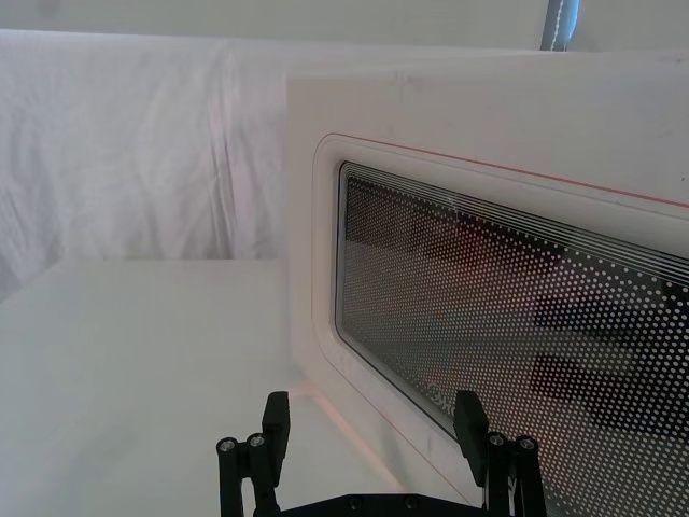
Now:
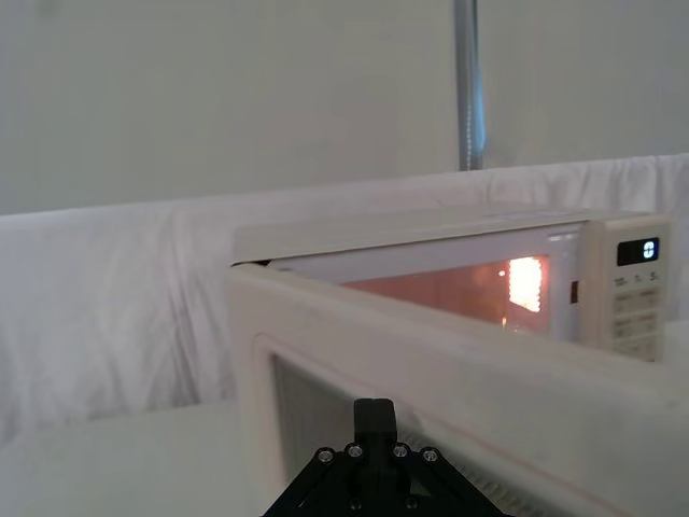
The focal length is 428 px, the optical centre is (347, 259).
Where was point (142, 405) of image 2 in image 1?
[177, 256]
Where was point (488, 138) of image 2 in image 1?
[578, 26]
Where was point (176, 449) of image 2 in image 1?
[210, 293]
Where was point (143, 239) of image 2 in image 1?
[189, 78]
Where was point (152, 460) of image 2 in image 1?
[186, 299]
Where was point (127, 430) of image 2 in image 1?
[162, 272]
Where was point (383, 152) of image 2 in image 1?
[456, 27]
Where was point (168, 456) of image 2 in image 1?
[202, 297]
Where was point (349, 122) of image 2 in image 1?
out of view
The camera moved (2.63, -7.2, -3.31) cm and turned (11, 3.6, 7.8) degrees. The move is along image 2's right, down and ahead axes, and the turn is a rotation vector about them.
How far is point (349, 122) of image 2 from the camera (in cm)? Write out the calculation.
In image 1: out of view, so can't triangulate
Estimated depth ≈ 93.3 cm
